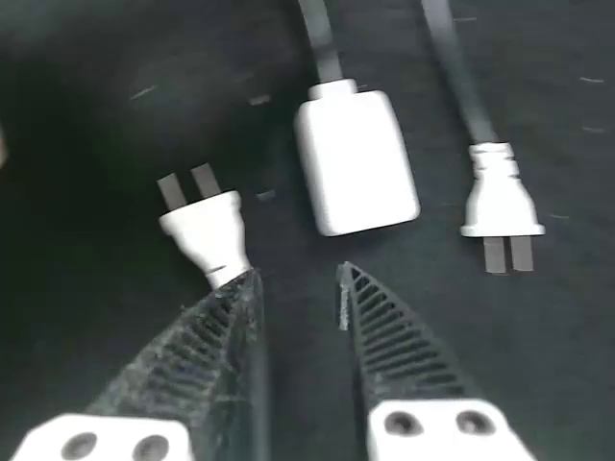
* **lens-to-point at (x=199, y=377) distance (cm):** 8.8
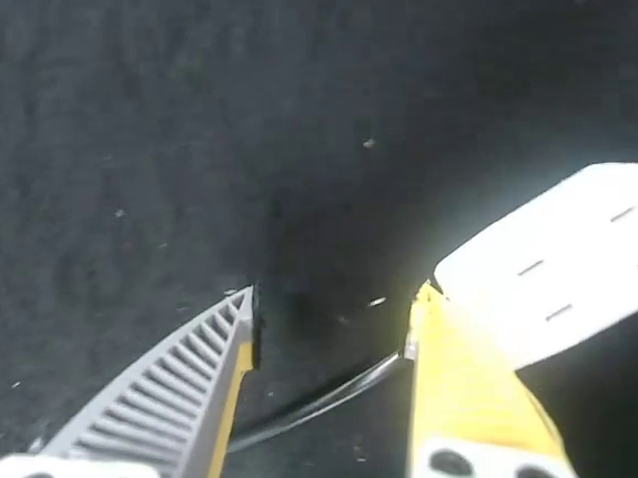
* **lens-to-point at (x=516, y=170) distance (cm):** 13.2
